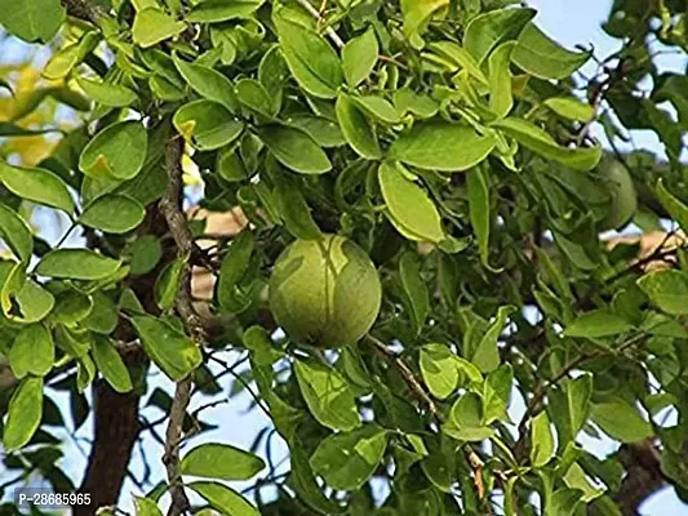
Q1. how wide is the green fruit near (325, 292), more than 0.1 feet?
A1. Yes.

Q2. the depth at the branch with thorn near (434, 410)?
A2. 5.4 feet.

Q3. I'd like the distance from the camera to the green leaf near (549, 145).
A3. 4.9 feet.

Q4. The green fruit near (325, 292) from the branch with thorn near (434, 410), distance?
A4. 0.4 feet.

